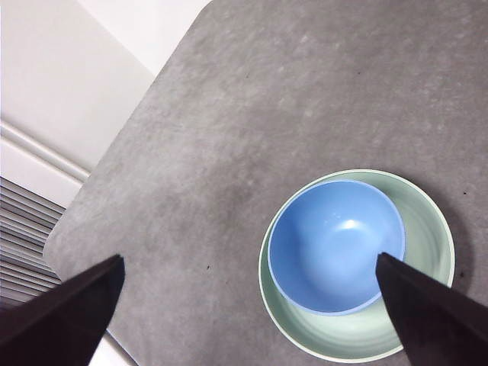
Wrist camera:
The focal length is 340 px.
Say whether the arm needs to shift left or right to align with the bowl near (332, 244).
Right, judging by the image.
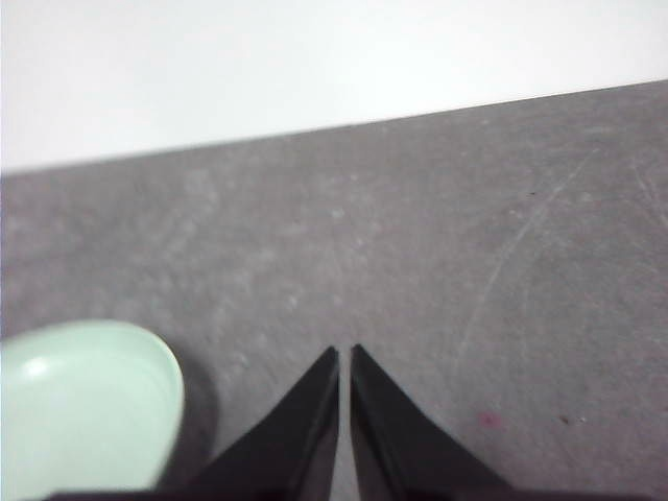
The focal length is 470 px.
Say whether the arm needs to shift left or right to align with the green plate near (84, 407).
Left, judging by the image.
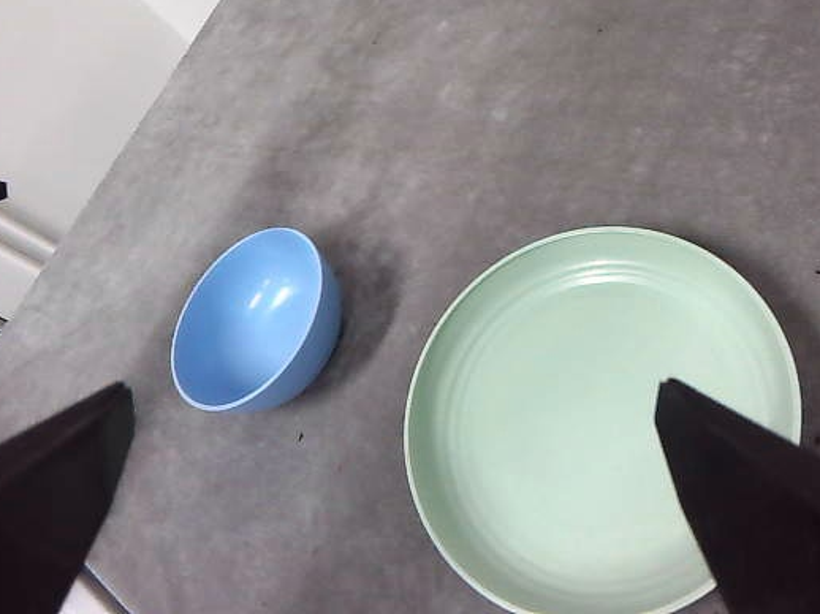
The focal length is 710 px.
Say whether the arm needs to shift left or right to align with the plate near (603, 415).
Right, judging by the image.
